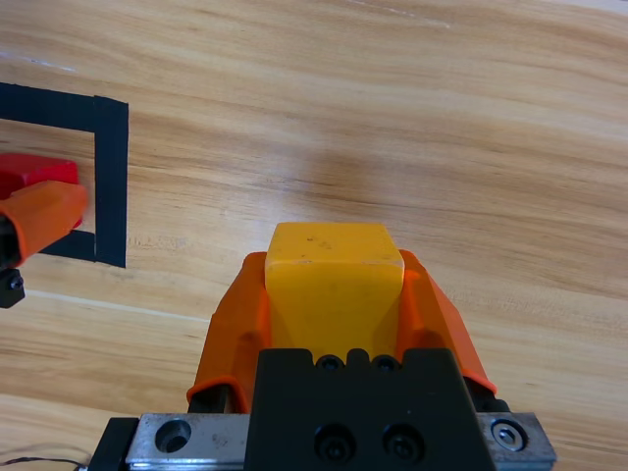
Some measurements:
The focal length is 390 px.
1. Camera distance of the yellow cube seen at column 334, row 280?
It's about 4.7 inches away.
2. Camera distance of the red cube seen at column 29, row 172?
It's about 7.7 inches away.
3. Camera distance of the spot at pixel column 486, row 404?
It's about 3.5 inches away.
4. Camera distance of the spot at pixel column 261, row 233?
It's about 9.3 inches away.
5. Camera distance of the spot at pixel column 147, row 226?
It's about 9.4 inches away.
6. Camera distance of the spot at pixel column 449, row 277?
It's about 9.5 inches away.
